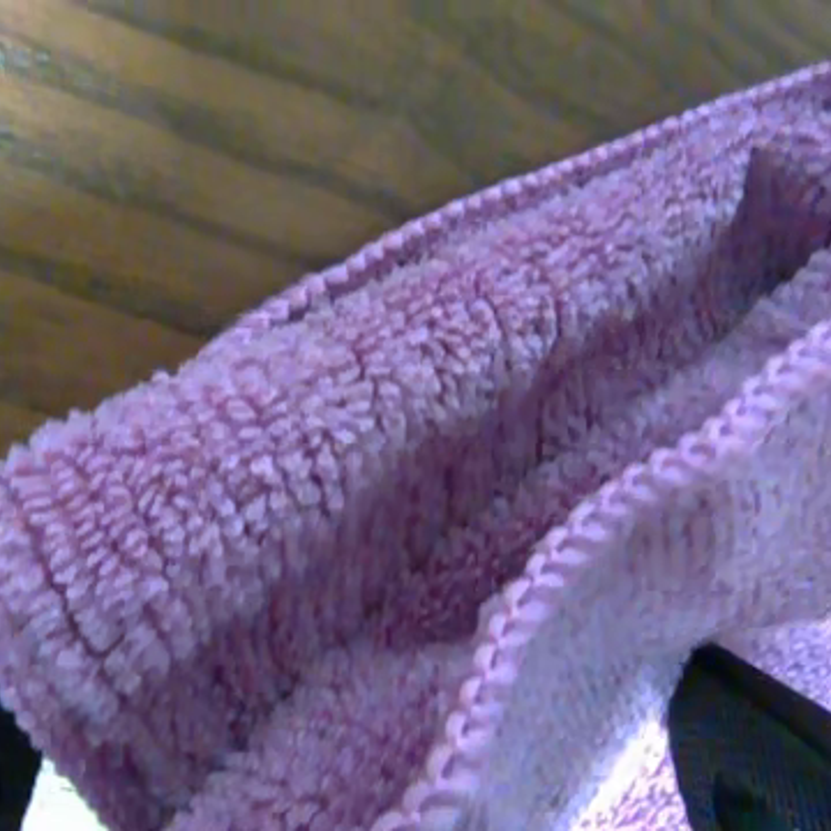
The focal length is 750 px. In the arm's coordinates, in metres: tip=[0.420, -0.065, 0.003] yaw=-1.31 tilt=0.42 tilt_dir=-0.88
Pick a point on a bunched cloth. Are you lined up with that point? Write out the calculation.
Bunched cloth: at (485, 462)
Spot straight below the gripper: (306, 620)
Offset right in the picture: about 0.014 m
Offset up in the picture: about 0.030 m
Picture right, in the arm's axes = (cos(yaw), sin(yaw)) = (cos(-1.31), sin(-1.31)) = (0.258, -0.966)
Picture up, in the arm's axes = (-sin(yaw), cos(yaw)) = (0.966, 0.258)
Move = offset right * picture right + offset up * picture up = 0.014 * (0.258, -0.966) + 0.030 * (0.966, 0.258) = (0.033, -0.006) m
New position = tip + move = (0.420, -0.065) + (0.033, -0.006) = (0.453, -0.071) m
Length of the move = sqrt(0.033^2 + (-0.006)^2) = 0.034 m
Lined up (within 0.02 m)? 0.034 >= 0.02, so no
